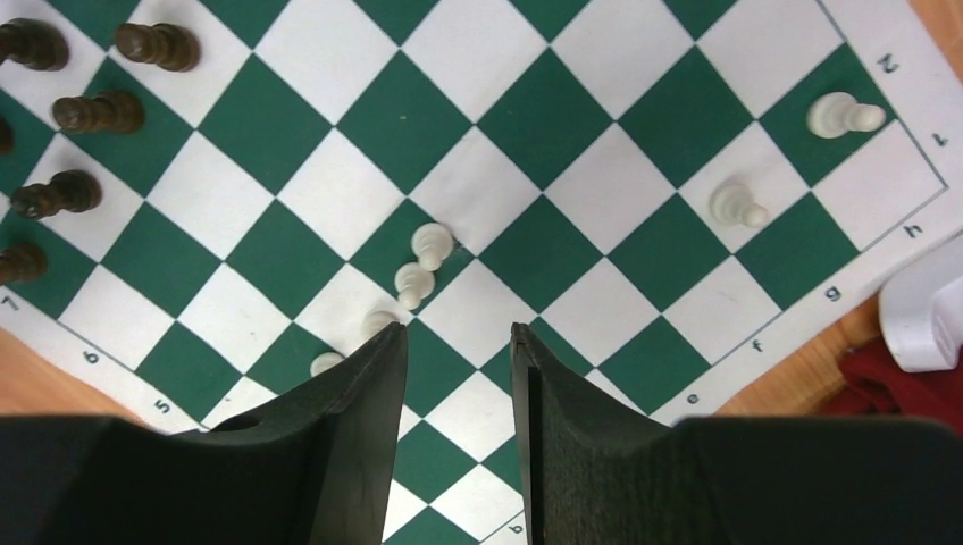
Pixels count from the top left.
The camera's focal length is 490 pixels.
The side-to-side move that centers the gripper on the board at pixel 539,124 is 2.9 cm right.
Ignoring sideways offset, the board at pixel 539,124 is ahead of the fingertips along the tool axis by 7.5 cm.
Counting only the direction the gripper points, the small white pawn at pixel 837,116 is ahead of the jaw tips by 7.0 cm.
In the photo, the small white pawn at pixel 837,116 is found to the right of the gripper.
